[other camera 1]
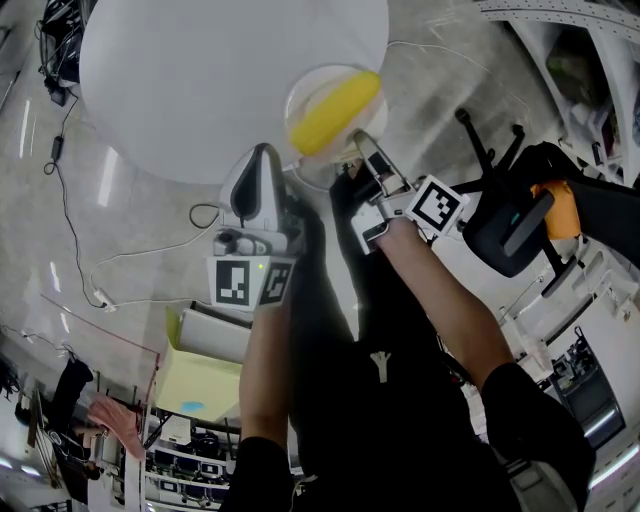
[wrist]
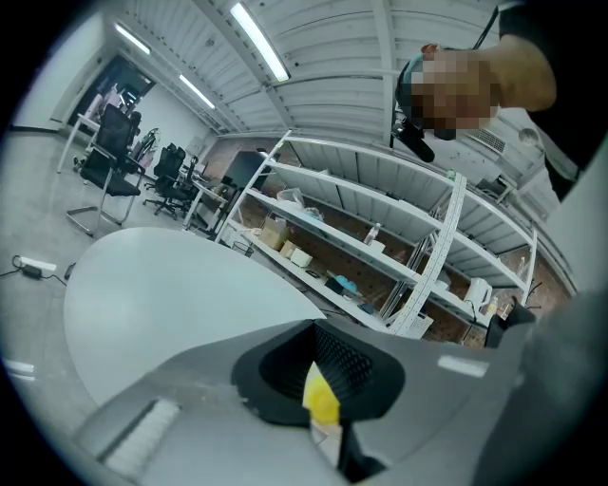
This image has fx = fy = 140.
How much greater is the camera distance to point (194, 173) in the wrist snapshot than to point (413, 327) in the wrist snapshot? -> 1.92m
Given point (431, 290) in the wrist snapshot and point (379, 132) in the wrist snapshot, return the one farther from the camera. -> Point (379, 132) in the wrist snapshot
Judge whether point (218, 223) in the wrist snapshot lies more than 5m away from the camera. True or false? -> False
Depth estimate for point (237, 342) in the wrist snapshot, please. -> 0.07m
